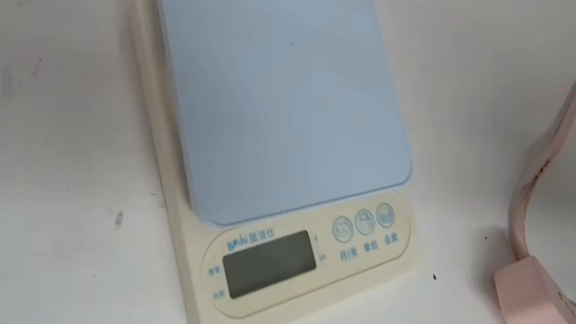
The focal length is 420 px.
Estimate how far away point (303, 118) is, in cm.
20.8
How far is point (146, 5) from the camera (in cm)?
20.1
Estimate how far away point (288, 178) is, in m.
0.198
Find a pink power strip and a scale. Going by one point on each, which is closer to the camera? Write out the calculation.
Pink power strip: at (543, 319), depth ≈ 23.6 cm
Scale: at (280, 140), depth ≈ 20.0 cm
Comparison: 20.0 < 23.6
Answer: scale
